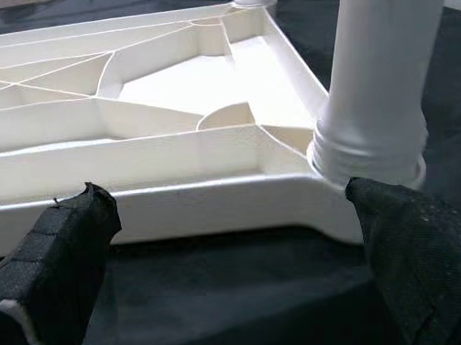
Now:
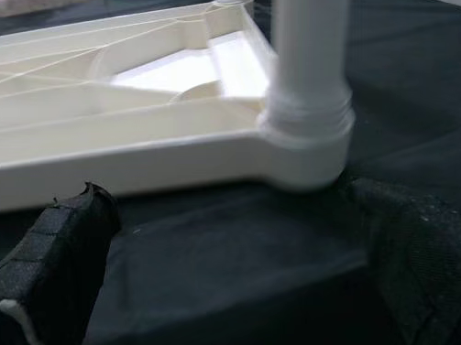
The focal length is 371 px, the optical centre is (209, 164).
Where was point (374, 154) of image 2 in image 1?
hidden
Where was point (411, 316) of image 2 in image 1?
on the gripper
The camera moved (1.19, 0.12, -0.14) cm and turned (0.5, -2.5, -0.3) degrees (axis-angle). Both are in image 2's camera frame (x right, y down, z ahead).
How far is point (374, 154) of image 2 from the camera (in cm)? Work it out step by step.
Same point in image 1: hidden, so can't triangulate
Estimated depth ≈ 21.5 cm
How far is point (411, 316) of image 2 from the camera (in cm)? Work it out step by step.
Same point in image 1: it moves with the camera, so can't triangulate
Estimated depth ≈ 7.4 cm
